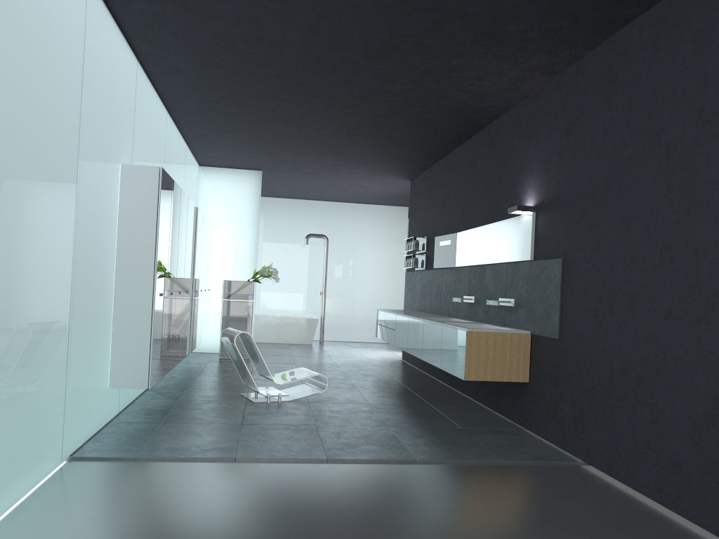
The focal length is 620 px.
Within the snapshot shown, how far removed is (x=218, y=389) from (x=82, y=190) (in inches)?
162

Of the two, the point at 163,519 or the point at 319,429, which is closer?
the point at 163,519

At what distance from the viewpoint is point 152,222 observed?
244 inches

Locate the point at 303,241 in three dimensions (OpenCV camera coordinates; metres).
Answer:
(-1.50, -1.13, 16.71)

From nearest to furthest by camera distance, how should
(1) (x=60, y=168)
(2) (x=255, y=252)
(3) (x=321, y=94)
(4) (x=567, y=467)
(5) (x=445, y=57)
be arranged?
(1) (x=60, y=168) < (4) (x=567, y=467) < (5) (x=445, y=57) < (3) (x=321, y=94) < (2) (x=255, y=252)

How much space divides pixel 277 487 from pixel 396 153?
7.18m

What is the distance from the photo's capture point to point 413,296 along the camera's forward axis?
12.4 metres

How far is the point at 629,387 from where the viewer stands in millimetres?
4948

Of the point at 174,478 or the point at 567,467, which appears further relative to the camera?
the point at 567,467

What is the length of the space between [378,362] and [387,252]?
17.0ft

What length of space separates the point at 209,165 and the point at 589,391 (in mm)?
9234

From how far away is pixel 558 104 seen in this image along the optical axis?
6452 mm

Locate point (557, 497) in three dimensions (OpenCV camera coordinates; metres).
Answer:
(1.48, 1.59, 4.63)

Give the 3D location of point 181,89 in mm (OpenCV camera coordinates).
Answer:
(-2181, -2373, 7628)

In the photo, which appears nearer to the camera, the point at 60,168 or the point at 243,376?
the point at 60,168

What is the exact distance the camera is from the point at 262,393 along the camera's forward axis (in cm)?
779

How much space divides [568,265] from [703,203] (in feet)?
6.27

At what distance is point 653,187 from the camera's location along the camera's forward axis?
4769 mm

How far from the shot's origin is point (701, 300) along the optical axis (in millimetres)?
4181

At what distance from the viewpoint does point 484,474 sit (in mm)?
5117

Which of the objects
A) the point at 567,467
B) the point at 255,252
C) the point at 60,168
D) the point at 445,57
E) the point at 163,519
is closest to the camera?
the point at 163,519

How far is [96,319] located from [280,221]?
1122 centimetres

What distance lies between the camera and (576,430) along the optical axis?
5737 millimetres
